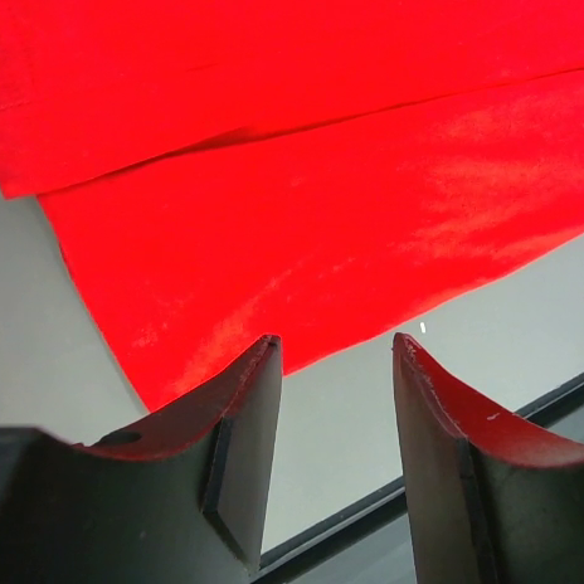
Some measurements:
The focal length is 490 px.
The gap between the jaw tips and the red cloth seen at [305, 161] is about 3.9 in.
